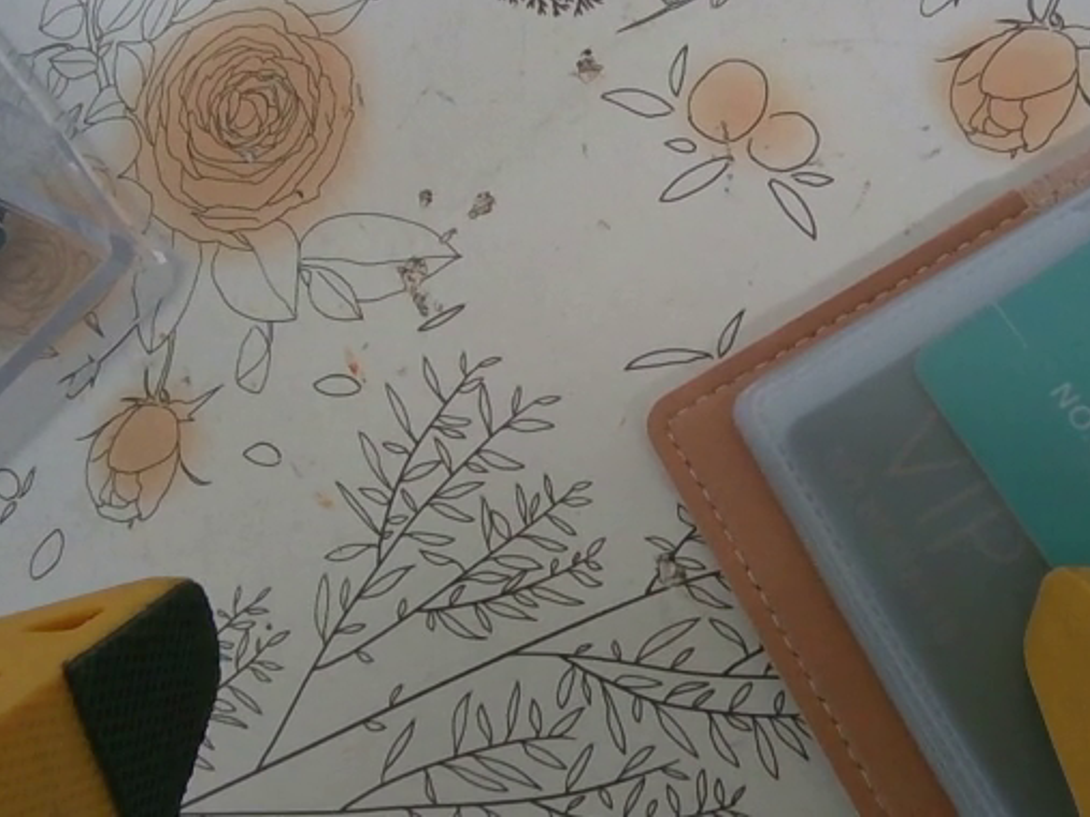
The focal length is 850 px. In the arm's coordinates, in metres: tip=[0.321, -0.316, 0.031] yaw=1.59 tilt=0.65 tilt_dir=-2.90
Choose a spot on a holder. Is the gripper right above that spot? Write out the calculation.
Holder: at (783, 517)
Going straight down, the gripper lands at: (646, 587)
Error right in the image: about 0.019 m
Error up in the image: about 0.010 m
Image right, in the arm's axes = (cos(yaw), sin(yaw)) = (cos(1.59), sin(1.59)) = (-0.019, 1.000)
Image up, in the arm's axes = (-sin(yaw), cos(yaw)) = (-1.000, -0.019)
Move = error right * image right + error up * image up = 0.019 * (-0.019, 1.000) + 0.010 * (-1.000, -0.019) = (-0.010, 0.019) m
Target = tip + move = (0.321, -0.316) + (-0.010, 0.019) = (0.311, -0.297) m
Distance to move = sqrt((-0.010)^2 + 0.019^2) = 0.021 m
Lined up (within 0.02 m)? 0.021 >= 0.02, so no
